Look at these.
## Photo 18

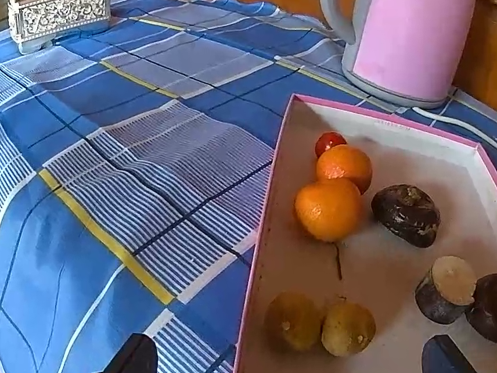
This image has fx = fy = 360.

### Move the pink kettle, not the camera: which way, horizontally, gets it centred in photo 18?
left

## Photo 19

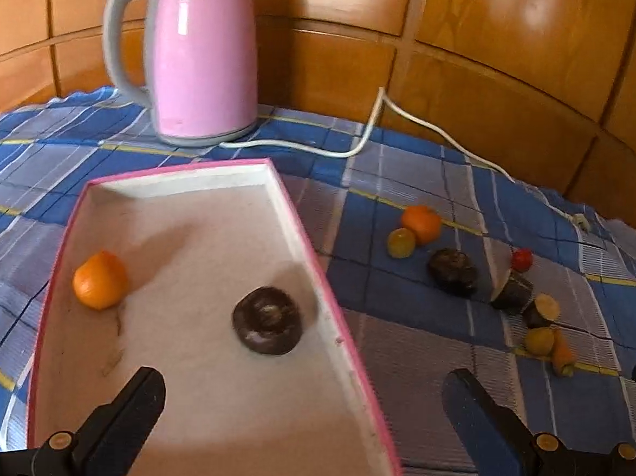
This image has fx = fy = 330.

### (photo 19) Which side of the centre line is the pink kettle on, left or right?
left

